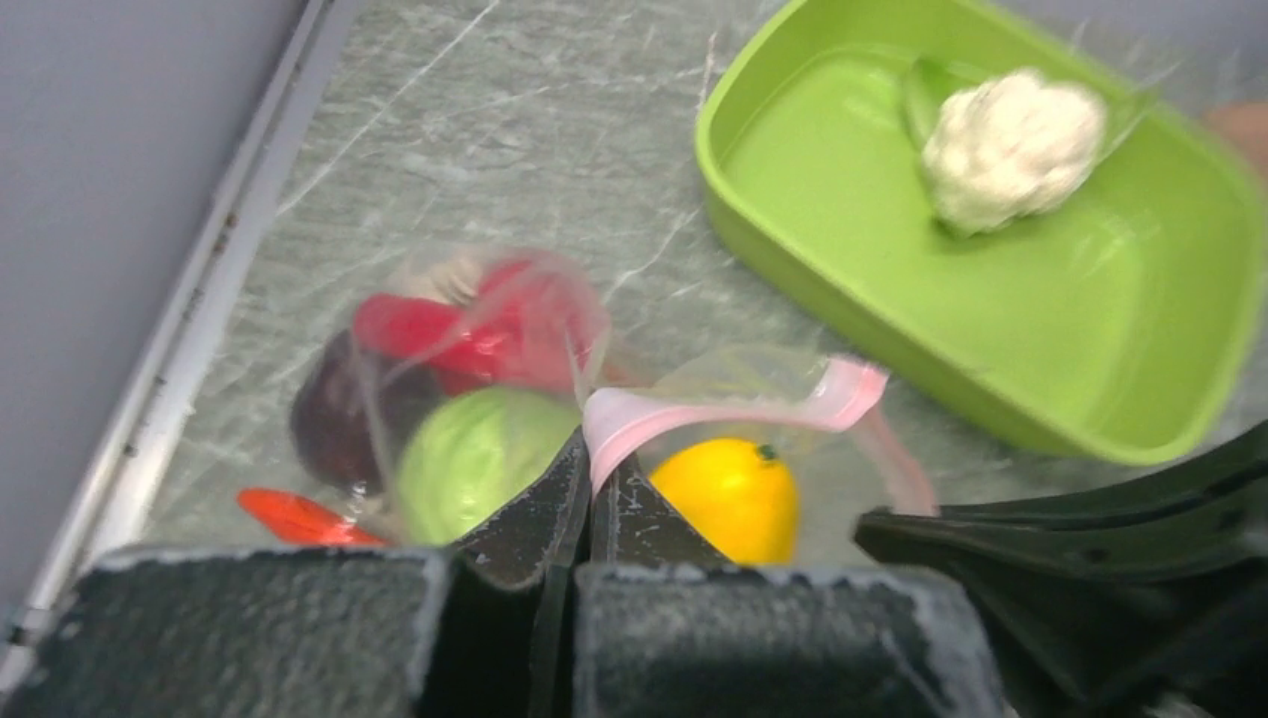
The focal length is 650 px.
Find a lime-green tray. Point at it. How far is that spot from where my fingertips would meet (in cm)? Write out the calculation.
Where the fingertips would meet: at (605, 439), depth ≈ 14.9 cm
Lime-green tray: at (1068, 322), depth ≈ 47.6 cm
Forward = object depth - fingertip depth = 47.6 - 14.9 = 32.7 cm
Right of the fingertips ≈ 33.1 cm
Down from the fingertips ≈ -4.8 cm
Total distance = √(forward² + right² + down²) = √(32.7² + 33.1² + (-4.8)²) = 46.8 cm
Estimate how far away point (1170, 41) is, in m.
0.609
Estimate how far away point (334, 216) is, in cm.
43.6
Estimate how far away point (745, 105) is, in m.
0.463
